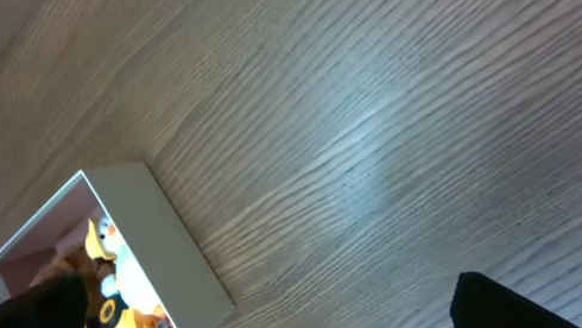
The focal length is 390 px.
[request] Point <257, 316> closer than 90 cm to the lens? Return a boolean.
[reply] true
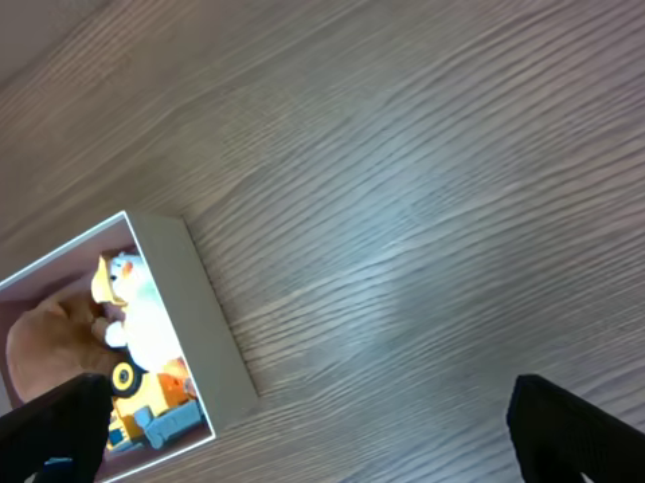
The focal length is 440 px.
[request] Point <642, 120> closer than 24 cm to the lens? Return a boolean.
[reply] false
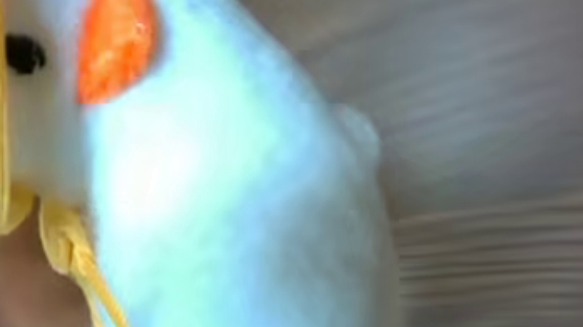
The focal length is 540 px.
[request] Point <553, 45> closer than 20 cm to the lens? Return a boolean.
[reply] false
